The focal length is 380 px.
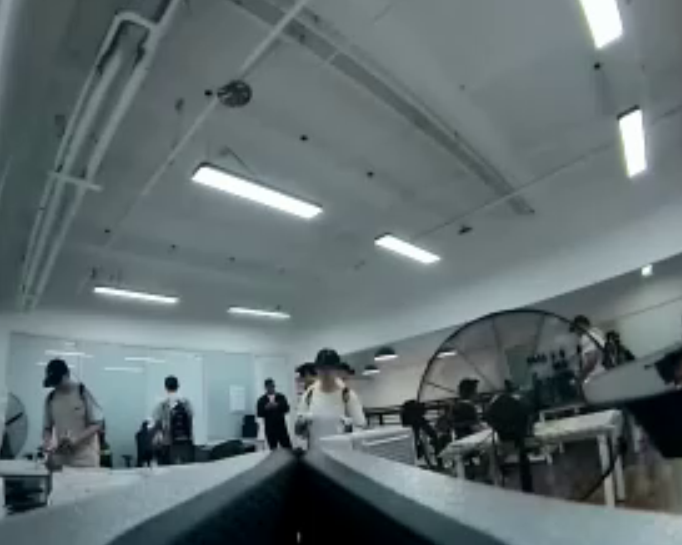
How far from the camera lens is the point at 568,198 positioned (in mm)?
5043

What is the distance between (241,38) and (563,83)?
2851 millimetres

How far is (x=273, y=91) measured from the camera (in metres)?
3.010

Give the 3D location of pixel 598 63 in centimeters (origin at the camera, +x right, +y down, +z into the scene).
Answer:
(232.8, -182.0, 280.9)

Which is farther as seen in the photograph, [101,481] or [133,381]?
[133,381]

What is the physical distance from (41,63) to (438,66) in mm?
2980

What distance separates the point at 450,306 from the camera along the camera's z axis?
19.082 feet

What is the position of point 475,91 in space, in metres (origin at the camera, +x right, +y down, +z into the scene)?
(1.229, -1.603, 3.125)

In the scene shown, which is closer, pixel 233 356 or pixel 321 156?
pixel 321 156

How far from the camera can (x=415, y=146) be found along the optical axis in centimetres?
398.7

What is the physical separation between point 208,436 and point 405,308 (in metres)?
3.819

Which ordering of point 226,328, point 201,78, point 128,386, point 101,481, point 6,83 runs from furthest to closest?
point 226,328
point 128,386
point 201,78
point 6,83
point 101,481

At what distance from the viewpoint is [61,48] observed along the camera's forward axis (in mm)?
2057

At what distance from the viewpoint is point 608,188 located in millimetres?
4617

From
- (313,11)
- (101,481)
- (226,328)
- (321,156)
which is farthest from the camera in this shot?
(226,328)

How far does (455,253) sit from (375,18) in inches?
166.85

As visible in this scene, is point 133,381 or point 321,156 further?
point 133,381

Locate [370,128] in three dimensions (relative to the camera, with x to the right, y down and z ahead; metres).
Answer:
(0.317, -1.435, 3.639)

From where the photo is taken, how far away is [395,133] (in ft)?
12.322

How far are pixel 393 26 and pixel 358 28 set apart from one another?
0.837ft

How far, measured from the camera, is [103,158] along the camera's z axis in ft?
11.044

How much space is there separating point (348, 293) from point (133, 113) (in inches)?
179.99

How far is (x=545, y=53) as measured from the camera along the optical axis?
272.5 centimetres
